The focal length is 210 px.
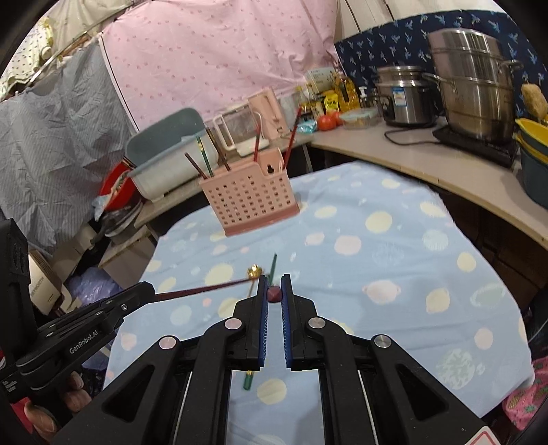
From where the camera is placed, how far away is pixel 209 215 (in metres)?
0.641

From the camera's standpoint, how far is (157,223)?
0.780m

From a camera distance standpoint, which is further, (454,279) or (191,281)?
(191,281)

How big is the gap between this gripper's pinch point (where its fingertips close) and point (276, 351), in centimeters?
15.3

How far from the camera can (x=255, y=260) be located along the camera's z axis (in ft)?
1.289

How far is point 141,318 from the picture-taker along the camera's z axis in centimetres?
34.8

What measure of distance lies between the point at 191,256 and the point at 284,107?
3.326ft

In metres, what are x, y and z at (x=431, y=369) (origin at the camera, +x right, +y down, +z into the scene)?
(0.165, 0.148, 0.141)

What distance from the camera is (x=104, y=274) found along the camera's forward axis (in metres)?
0.842

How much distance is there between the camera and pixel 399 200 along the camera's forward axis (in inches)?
15.19

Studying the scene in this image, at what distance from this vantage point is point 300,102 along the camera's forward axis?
1.096 m

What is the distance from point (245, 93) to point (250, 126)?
7.63 inches

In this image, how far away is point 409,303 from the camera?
21.9 centimetres

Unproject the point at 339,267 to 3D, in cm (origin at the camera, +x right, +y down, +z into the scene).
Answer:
(9.8, 5.6, 31.2)

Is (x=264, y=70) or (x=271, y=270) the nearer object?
(x=271, y=270)

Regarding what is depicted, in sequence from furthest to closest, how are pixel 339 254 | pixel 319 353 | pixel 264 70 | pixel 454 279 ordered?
pixel 264 70 > pixel 339 254 > pixel 454 279 > pixel 319 353

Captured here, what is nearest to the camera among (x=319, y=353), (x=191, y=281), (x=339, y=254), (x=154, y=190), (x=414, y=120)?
(x=319, y=353)

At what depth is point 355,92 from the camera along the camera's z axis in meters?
0.850

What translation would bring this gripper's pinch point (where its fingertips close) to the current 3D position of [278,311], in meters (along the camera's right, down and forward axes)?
(0.003, 0.078, 0.157)

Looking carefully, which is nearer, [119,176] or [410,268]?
[410,268]

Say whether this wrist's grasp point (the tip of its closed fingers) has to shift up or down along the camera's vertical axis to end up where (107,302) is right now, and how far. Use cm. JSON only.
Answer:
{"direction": "down", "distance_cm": 1.9}

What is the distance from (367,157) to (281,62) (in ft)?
2.891

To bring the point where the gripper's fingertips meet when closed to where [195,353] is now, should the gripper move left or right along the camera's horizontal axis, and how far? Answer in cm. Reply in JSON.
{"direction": "left", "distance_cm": 3.2}

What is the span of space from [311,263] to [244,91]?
40.44 inches

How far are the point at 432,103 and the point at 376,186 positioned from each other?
55.5cm

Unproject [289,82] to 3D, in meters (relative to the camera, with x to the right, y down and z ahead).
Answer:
(0.083, -0.863, 1.019)

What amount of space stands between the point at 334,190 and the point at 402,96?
1.717 ft
